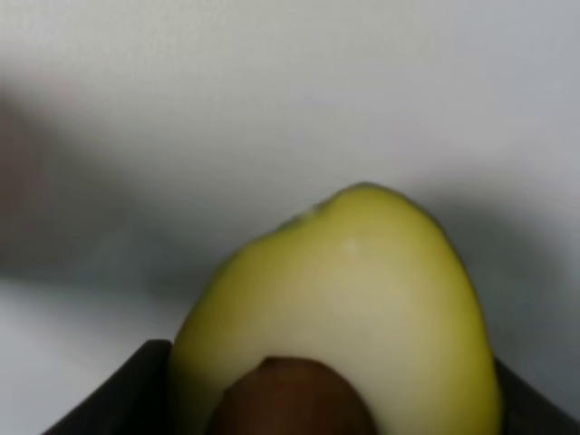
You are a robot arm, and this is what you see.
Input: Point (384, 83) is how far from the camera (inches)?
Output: 4.4
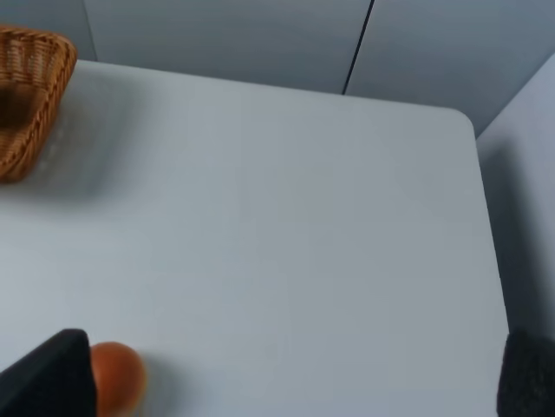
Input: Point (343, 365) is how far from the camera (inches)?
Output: 20.1
